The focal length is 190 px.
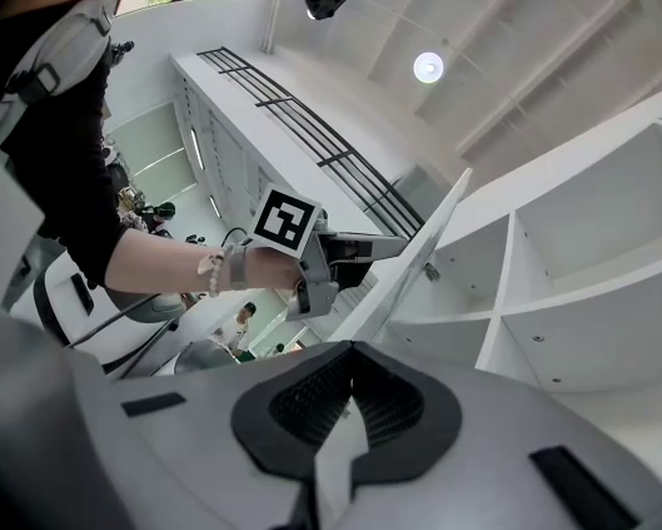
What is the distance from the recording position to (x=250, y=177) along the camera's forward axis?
2.707 metres

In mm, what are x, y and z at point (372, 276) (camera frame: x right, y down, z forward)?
(413, 116, 1871)

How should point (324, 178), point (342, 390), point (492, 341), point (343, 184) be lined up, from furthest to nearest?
point (343, 184), point (324, 178), point (492, 341), point (342, 390)

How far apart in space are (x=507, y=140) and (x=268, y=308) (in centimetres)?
732.9

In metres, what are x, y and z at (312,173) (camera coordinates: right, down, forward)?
(-0.223, -0.992, 1.939)

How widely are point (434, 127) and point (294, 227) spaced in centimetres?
456.8

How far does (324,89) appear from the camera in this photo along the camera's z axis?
119.23 inches

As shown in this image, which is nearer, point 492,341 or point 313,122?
point 492,341

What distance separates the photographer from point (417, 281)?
50.8 centimetres

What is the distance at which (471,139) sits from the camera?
2.652m

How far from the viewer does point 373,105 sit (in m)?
3.015

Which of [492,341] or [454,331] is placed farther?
[454,331]

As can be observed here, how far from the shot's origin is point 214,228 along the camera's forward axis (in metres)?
5.448

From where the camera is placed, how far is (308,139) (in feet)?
7.703

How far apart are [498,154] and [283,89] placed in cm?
421.2

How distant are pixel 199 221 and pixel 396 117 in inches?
230.36

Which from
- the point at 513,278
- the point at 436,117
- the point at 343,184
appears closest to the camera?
the point at 513,278

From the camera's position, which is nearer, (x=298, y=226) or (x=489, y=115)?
(x=298, y=226)

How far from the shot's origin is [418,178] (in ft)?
10.409

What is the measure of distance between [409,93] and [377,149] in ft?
5.037

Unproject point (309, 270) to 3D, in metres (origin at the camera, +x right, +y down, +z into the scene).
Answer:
(-0.024, 0.006, 0.211)

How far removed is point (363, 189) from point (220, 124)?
2.592 m

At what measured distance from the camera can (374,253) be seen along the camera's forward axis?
0.230 meters
